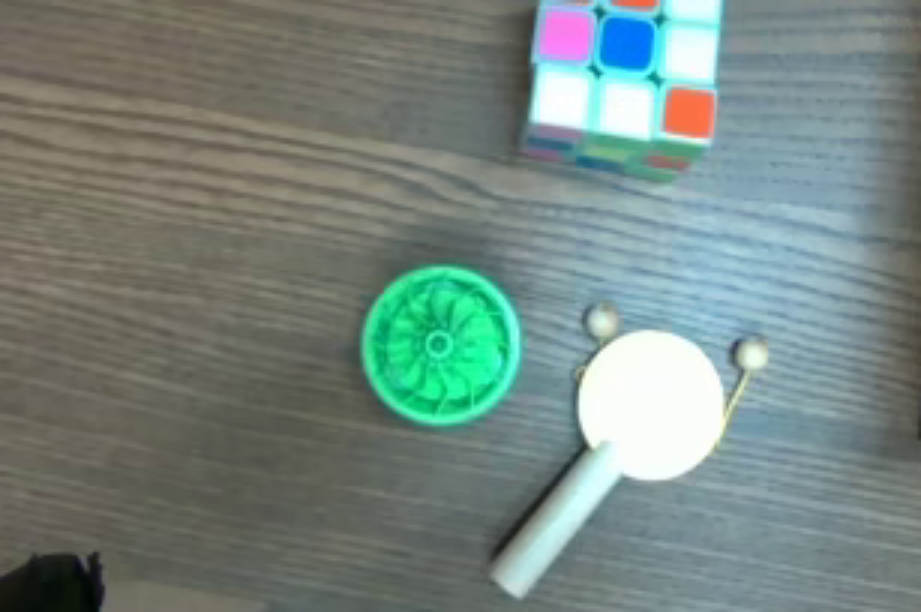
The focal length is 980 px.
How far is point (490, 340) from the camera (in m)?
0.318
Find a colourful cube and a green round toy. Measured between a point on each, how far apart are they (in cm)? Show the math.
Colourful cube: pixel (625, 46), depth: about 29.3 cm
Green round toy: pixel (439, 328), depth: about 31.6 cm
Offset across the image: about 10.5 cm
Depth offset = 31.6 - 29.3 = 2.3 cm
Distance = sqrt(offset across the image^2 + depth offset^2) = sqrt(10.5^2 + 2.3^2) = 10.7 cm
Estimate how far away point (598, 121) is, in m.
0.291
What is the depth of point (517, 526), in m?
0.334
